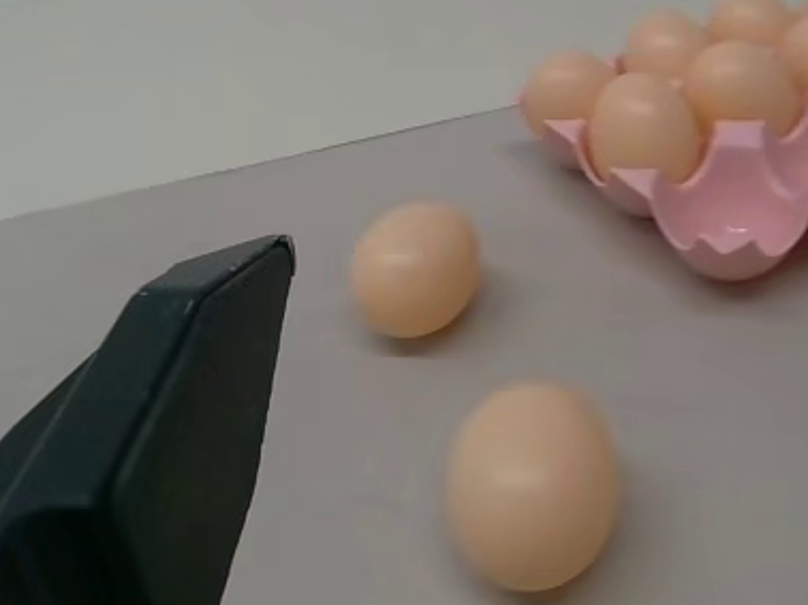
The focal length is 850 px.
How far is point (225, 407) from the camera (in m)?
0.079
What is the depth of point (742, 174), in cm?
28.5
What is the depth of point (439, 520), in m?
0.202
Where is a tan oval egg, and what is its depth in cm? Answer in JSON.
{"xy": [531, 482], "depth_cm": 18.1}
